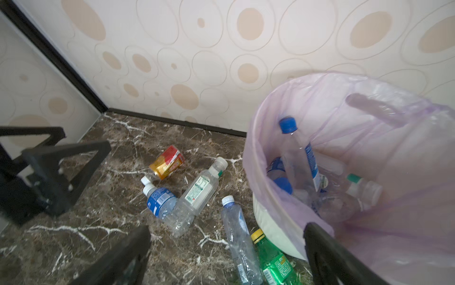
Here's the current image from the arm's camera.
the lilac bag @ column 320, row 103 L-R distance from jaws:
Right by 18.3cm
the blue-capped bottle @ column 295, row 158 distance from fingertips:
26.4cm
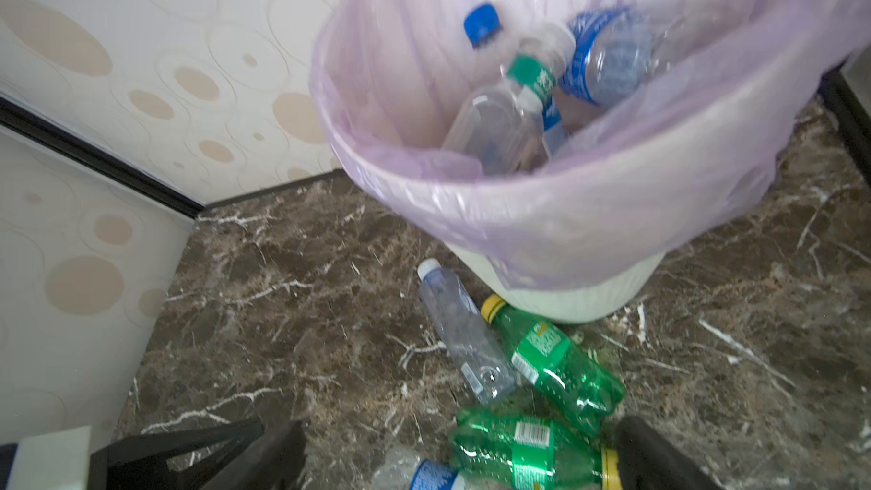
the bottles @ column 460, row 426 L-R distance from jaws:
Right by 0.4cm
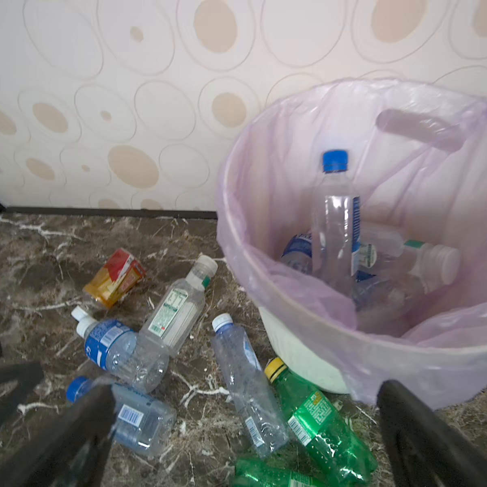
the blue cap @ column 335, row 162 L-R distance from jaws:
Right by 11.2cm
